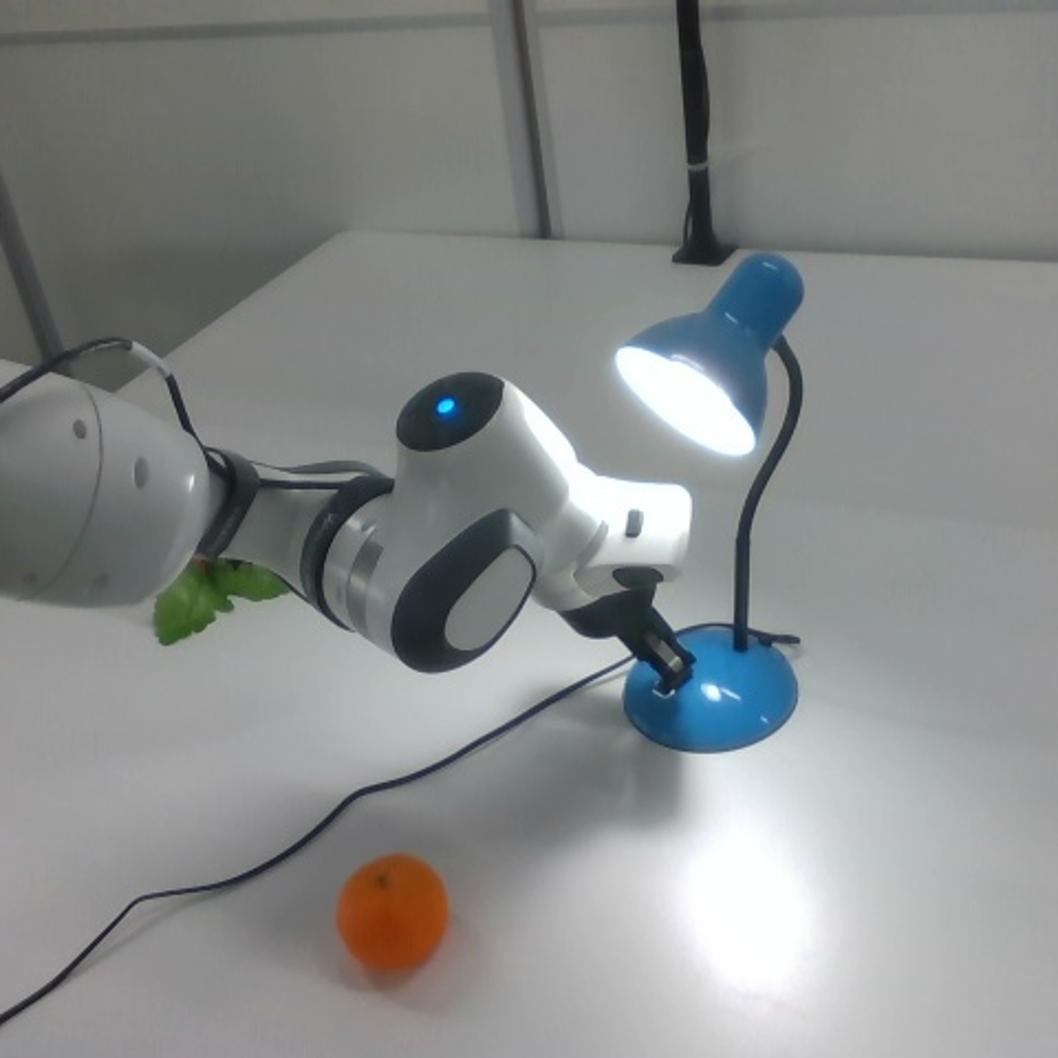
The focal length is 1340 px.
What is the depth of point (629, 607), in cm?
92.3
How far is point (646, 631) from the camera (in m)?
0.95
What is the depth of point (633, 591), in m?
0.92
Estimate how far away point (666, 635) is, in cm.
99.6
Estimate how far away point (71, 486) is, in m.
0.60
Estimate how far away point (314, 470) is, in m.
0.87
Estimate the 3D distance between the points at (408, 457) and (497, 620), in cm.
11.2
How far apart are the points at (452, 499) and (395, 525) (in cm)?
3.9
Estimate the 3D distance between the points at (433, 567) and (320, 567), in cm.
8.8
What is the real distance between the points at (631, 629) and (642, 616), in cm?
1.2
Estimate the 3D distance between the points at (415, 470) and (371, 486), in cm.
7.5
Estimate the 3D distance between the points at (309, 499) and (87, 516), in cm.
24.1
